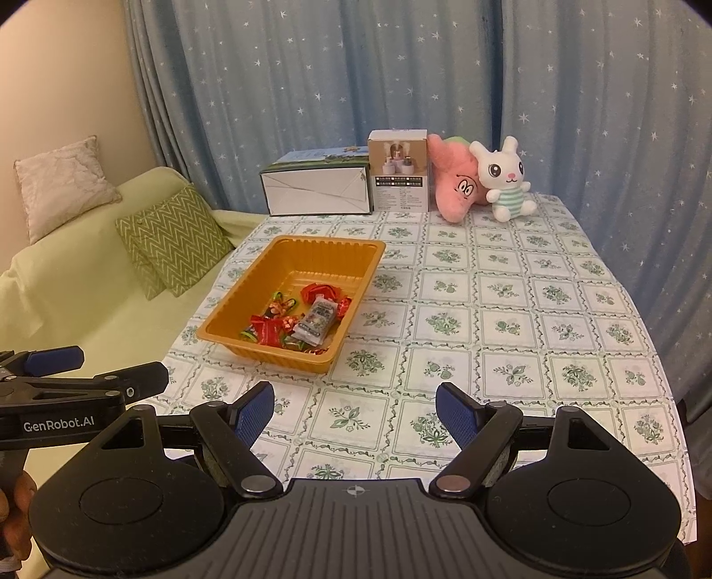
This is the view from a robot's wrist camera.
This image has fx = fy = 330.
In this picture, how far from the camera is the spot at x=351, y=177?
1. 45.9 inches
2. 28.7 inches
2.
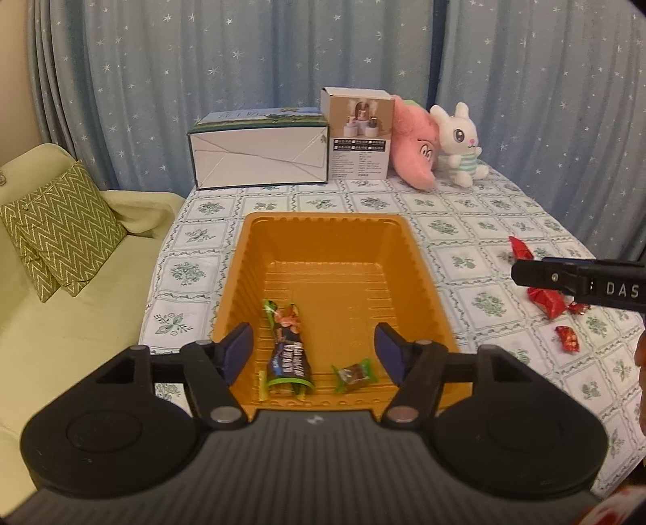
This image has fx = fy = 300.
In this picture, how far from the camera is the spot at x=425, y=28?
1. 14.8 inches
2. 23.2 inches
2.
